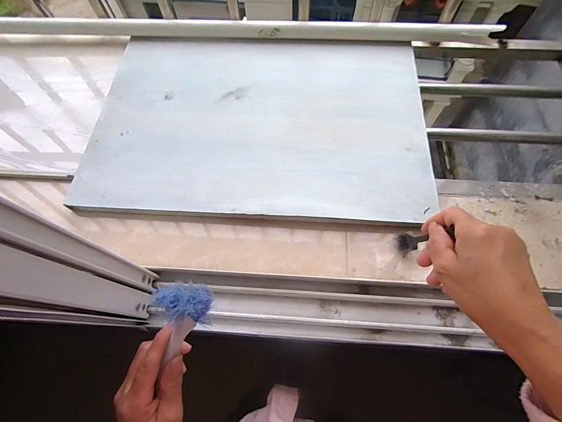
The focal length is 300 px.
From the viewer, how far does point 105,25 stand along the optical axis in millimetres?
462

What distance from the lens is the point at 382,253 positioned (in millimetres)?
368

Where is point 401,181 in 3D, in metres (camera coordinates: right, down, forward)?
(0.159, -0.039, 0.393)

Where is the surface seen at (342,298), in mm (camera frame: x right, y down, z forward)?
(74, 104, 358)

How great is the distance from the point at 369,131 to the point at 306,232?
174 millimetres

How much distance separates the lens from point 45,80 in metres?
0.626

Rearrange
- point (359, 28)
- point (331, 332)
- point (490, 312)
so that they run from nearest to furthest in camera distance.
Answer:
point (490, 312) → point (331, 332) → point (359, 28)

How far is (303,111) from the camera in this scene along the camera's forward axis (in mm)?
441

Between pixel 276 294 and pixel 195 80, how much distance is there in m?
0.352

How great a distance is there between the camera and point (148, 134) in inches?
17.06

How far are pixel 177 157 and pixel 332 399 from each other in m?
1.085

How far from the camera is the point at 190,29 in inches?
19.12

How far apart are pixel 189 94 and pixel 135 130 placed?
99mm

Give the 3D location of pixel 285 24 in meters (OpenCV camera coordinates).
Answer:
(0.007, -0.304, 0.485)

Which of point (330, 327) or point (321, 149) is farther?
point (321, 149)

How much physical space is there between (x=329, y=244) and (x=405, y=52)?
34.8cm

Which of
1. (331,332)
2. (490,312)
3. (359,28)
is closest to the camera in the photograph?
(490,312)

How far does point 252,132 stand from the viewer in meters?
0.427

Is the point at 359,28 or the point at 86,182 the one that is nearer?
the point at 86,182

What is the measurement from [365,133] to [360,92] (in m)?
0.076

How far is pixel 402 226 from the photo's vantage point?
372 millimetres

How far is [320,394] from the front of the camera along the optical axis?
1134 millimetres
